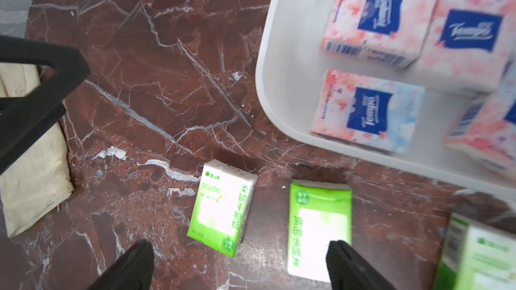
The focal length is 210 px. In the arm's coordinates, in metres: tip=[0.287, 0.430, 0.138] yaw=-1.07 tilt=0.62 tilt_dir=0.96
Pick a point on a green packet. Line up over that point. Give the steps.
Green packet: pixel (320, 201)
Going straight down, the gripper lands at: (277, 190)
Error right in the picture ≈ 0.040 m
Error up in the picture ≈ 0.000 m
Picture right, in the arm's axes = (cos(yaw), sin(yaw)) = (cos(-1.07), sin(-1.07)) = (0.480, -0.877)
Picture up, in the arm's axes = (-sin(yaw), cos(yaw)) = (0.877, 0.480)
Move = error right × picture right + error up × picture up = 0.040 × (0.480, -0.877) + 0.000 × (0.877, 0.480) = (0.019, -0.035) m
New position = tip + move = (0.287, 0.430) + (0.019, -0.035) = (0.306, 0.395) m
Length of the move = √(0.019² + (-0.035)²) = 0.040 m
Lined up before the move (within 0.02 m)? 0.040 ≥ 0.02, so no
